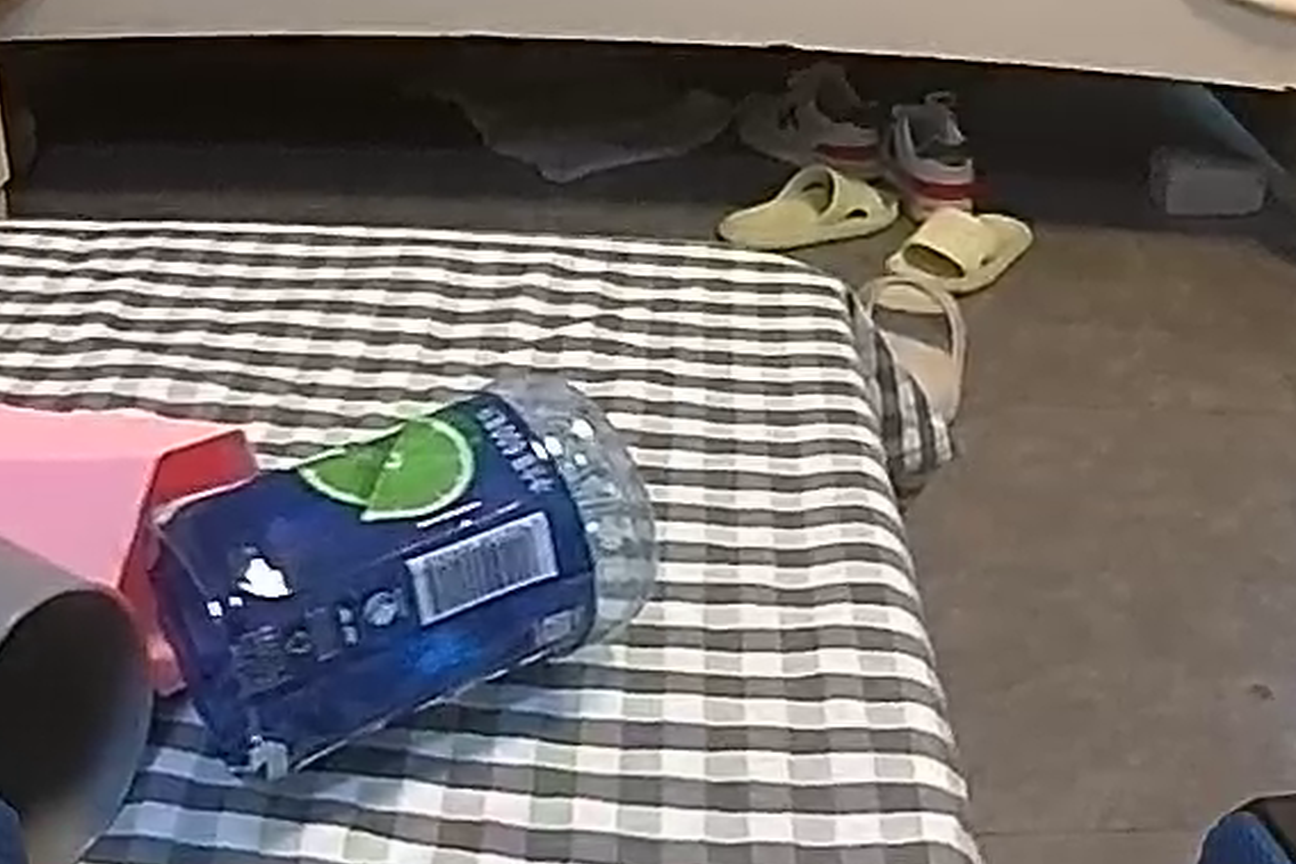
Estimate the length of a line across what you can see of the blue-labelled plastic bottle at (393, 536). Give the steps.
Real span ≈ 6.1 cm
Edge pixels: (354, 445), (460, 692)
Span in the image = sqrt((460 - 354)^2 + (692 - 445)^2) = 269 px
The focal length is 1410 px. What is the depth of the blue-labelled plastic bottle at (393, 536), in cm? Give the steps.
Distance = focal length * real span / span in the image = 1410 * 6.1 / 269 = 32.0 cm
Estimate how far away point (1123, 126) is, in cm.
205.0
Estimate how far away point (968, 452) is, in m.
1.38
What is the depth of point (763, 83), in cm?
203.5
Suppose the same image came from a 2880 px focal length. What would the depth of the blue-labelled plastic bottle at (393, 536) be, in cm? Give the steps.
Distance = focal length * real span / span in the image = 2880 * 6.1 / 269 = 65.3 cm
